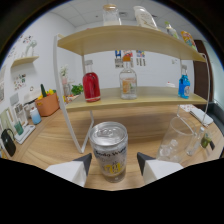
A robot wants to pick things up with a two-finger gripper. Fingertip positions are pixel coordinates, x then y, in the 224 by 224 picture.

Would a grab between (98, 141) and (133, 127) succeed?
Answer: No

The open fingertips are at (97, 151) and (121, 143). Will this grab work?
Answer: No

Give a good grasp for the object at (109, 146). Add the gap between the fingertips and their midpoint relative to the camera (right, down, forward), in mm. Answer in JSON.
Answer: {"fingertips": [[86, 148], [132, 142]], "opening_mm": 74, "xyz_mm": [-4, 51, 127]}

